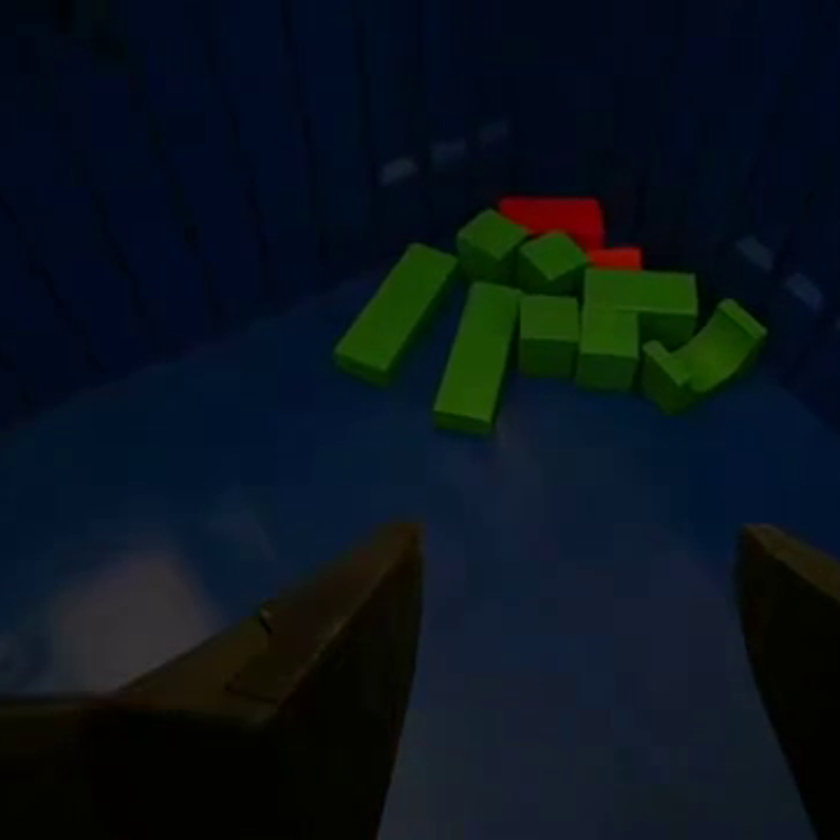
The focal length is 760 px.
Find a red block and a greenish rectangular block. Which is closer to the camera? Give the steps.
Red block: at (544, 213), depth ≈ 44.6 cm
Greenish rectangular block: at (551, 313), depth ≈ 39.2 cm
Comparison: 39.2 < 44.6
Closer to the camera: greenish rectangular block
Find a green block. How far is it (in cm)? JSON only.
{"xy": [395, 316], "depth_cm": 39.8}
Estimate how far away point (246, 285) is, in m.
0.39
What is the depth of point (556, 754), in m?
0.29
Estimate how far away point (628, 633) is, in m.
0.33
